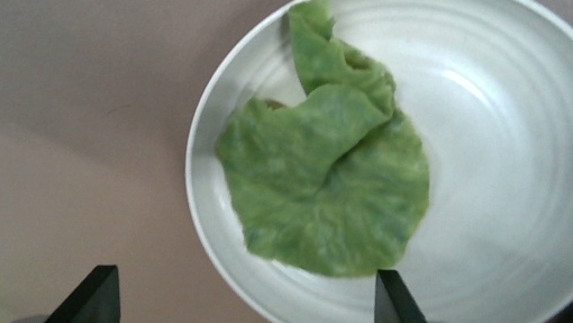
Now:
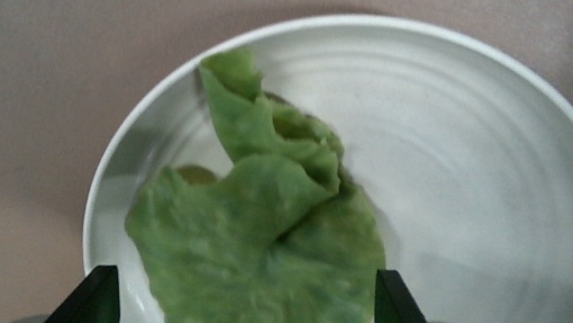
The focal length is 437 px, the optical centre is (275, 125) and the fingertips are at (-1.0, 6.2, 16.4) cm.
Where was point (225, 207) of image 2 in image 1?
[300, 129]
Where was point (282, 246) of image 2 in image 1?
[344, 164]
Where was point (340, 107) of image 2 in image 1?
[394, 50]
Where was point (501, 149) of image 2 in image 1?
[528, 84]
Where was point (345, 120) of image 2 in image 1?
[397, 61]
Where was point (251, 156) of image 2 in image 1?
[323, 86]
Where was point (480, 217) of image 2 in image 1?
[509, 143]
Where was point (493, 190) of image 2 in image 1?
[520, 120]
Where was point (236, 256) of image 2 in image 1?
[306, 172]
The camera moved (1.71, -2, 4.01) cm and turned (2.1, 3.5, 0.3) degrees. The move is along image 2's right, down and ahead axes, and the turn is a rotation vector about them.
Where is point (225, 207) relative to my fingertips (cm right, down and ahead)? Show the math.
In image 1: (300, 129)
Lens distortion: small
With the camera's turn undone = (300, 129) rotated by (-2.1, -3.5, -0.3) degrees = (273, 145)
Disparity in y = 145 − 207 = -62 px
Pixels from centre = 145 − 125 = 20 px
Depth = (focal length × move down − pixels from centre × move ahead) ÷ disparity = (437 × (-2) − 20 × 4.01) ÷ (-62) = (-874 − 80.2) ÷ (-62) = -954.2 ÷ (-62) = 15.4 cm
Right of the camera = (x − centre x) × depth ÷ focal length = (225 − 275) × 15.4 ÷ 437 = -1.8 cm
Down from the camera = (y − centre y) × depth ÷ focal length = (207 − 125) × 15.4 ÷ 437 = 2.9 cm
From the fingertips = (right, down, depth) − fingertips = (-1.8, 2.9, 15.4) − (-1.0, 6.2, 16.4) = (-0.8, -3.3, -1.0) cm
If I closed now, would that point be between the fingertips? no
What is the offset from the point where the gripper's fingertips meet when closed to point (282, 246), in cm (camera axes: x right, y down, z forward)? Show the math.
In image 1: (344, 164)
Lens distortion: small
With the camera's turn undone = (344, 164) rotated by (-2.1, -3.5, -0.3) degrees = (317, 180)
Disparity in y = 180 − 246 = -66 px
Pixels from centre = 180 − 125 = 55 px
Depth = (focal length × move down − pixels from centre × move ahead) ÷ disparity = (437 × (-2) − 55 × 4.01) ÷ (-66) = (-874 − 220.55) ÷ (-66) = -1094.55 ÷ (-66) = 16.6 cm
Right of the camera = (x − centre x) × depth ÷ focal length = (282 − 275) × 16.6 ÷ 437 = 0.3 cm
Down from the camera = (y − centre y) × depth ÷ focal length = (246 − 125) × 16.6 ÷ 437 = 4.6 cm
From the fingertips = (right, down, depth) − fingertips = (0.3, 4.6, 16.6) − (-1.0, 6.2, 16.4) = (1.3, -1.6, 0.2) cm
If I closed now, would that point be between the fingertips? maybe
